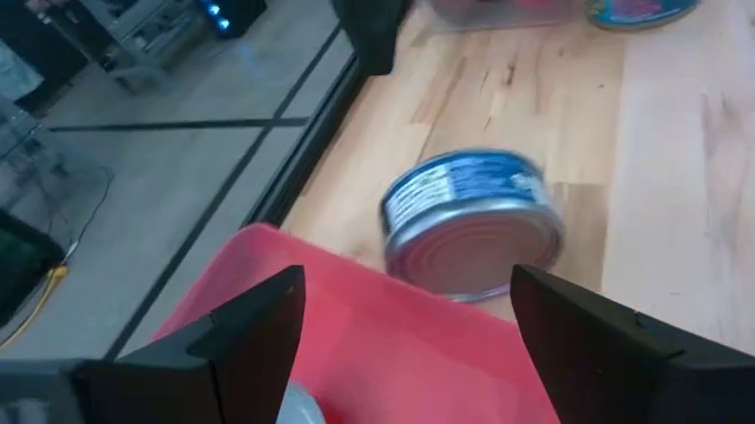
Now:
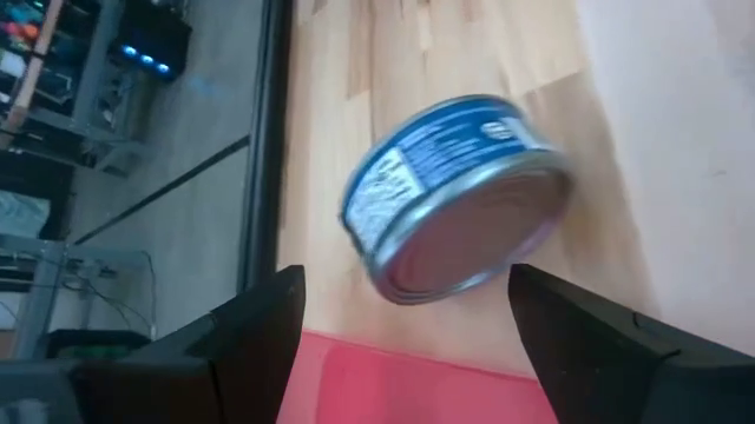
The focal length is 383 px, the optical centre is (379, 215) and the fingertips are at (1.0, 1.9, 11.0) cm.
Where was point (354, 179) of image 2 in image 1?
[404, 177]
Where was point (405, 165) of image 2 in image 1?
[447, 178]
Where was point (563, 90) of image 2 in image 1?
[584, 192]
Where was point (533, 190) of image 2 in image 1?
[534, 239]
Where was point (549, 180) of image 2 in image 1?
[547, 237]
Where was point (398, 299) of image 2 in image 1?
[400, 279]
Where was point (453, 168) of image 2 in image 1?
[483, 192]
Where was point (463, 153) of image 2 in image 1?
[493, 184]
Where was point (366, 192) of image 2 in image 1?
[409, 188]
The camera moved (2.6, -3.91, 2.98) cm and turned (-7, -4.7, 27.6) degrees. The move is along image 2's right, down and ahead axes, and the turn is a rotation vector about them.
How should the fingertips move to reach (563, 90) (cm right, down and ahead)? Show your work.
Same point in image 1: (584, 192)
Lens distortion: small
With the camera's turn undone = (584, 192) rotated by (7, 4.7, -27.6) degrees = (584, 36)
Shift in y = 36 − 90 = -54 px
Pixels from centre = 36 − 215 = -179 px
Depth = (focal length × move down − pixels from centre × move ahead) / shift = (383 × (-3.91) − (-179) × 2.98) / (-54) = (-1497.53 − (-533.42)) / (-54) = -964.11 / (-54) = 17.9 cm
Right of the camera = (x − centre x) × depth / focal length = (563 − 379) × 17.9 / 383 = 8.6 cm
Down from the camera = (y − centre y) × depth / focal length = (90 − 215) × 17.9 / 383 = -5.8 cm
Offset = (right, down, depth) − fingertips = (8.6, -5.8, 17.9) − (1.0, 1.9, 11.0) = (7.6, -7.7, 6.9) cm
Between the fingers? no
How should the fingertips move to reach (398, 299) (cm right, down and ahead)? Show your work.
Same point in image 1: (400, 279)
Lens distortion: small
With the camera's turn undone = (400, 279) rotated by (7, 4.7, -27.6) degrees = (446, 209)
Shift in y = 209 − 299 = -90 px
Pixels from centre = 209 − 215 = -6 px
Depth = (focal length × move down − pixels from centre × move ahead) / shift = (383 × (-3.91) − (-6) × 2.98) / (-90) = (-1497.53 − (-17.88)) / (-90) = -1479.65 / (-90) = 16.4 cm
Right of the camera = (x − centre x) × depth / focal length = (398 − 379) × 16.4 / 383 = 0.8 cm
Down from the camera = (y − centre y) × depth / focal length = (299 − 215) × 16.4 / 383 = 3.6 cm
Offset = (right, down, depth) − fingertips = (0.8, 3.6, 16.4) − (1.0, 1.9, 11.0) = (-0.2, 1.7, 5.4) cm
Between the fingers? no
